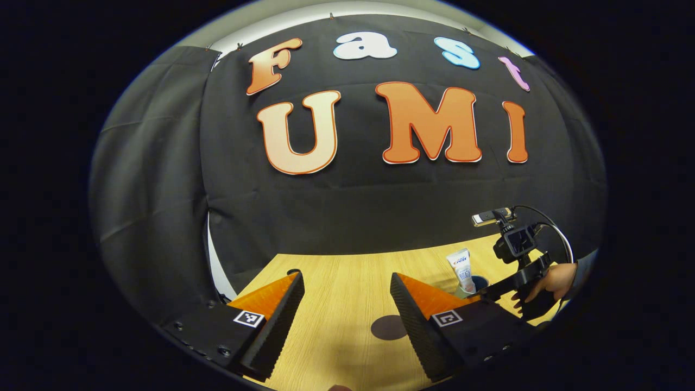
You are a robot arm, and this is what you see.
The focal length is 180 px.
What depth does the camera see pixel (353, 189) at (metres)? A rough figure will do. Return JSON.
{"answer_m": 0.62}
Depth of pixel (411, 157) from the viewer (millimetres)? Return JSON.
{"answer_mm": 543}
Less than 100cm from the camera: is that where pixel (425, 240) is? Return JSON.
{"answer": true}
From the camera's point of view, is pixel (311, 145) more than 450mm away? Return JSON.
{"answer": true}
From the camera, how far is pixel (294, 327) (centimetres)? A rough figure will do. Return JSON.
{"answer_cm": 33}
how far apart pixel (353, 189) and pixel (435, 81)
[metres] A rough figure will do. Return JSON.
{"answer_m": 0.56}
